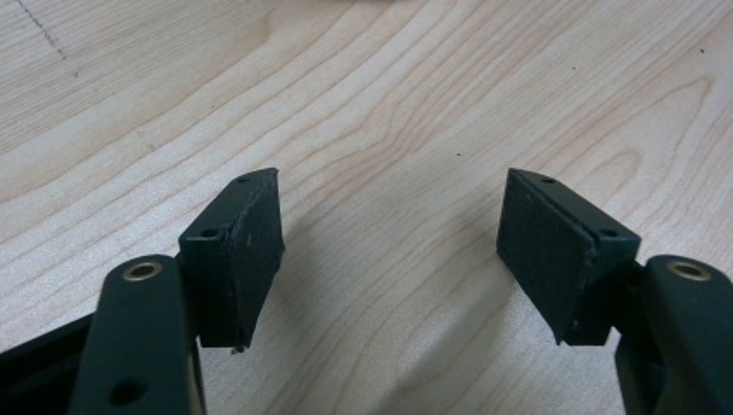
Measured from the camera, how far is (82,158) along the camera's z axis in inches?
4.68

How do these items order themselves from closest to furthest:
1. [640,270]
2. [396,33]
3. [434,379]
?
1. [640,270]
2. [434,379]
3. [396,33]

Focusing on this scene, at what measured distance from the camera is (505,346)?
95 millimetres

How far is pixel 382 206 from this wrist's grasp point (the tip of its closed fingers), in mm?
6

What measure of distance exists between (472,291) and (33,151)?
0.469ft

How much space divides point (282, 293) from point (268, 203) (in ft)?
0.093

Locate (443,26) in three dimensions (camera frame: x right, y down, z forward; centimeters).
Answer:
(3.0, -7.1, 14.6)

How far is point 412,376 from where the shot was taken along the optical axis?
9.2 cm

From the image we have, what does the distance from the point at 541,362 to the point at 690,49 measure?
13.6cm

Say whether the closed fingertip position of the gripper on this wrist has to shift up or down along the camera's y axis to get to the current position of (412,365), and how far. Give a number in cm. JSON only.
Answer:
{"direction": "down", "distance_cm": 3.7}

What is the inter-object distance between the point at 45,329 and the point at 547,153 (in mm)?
152

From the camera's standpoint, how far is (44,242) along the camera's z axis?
0.107 metres

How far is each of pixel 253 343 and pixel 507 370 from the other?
0.211 ft

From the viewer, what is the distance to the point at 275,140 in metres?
0.122

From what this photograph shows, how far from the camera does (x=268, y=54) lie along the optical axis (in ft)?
0.453

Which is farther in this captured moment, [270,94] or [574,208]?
[270,94]

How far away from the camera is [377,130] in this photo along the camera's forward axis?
0.408ft

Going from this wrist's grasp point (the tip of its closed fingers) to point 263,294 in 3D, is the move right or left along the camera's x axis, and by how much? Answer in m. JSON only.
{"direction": "left", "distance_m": 0.033}

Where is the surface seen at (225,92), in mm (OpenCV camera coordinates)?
(-49, -40, 130)

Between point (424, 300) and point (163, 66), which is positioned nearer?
point (424, 300)

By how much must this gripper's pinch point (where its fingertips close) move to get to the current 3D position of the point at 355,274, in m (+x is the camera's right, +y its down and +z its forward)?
(-0.013, 0.016, -0.008)

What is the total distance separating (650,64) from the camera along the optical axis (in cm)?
13.9

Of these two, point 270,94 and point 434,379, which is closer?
point 434,379

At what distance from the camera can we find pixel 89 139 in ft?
0.399

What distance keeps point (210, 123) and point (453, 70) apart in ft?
0.287

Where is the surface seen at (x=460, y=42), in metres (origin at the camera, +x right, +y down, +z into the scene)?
(0.036, -0.063, 0.142)

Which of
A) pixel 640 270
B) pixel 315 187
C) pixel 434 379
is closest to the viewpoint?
pixel 640 270
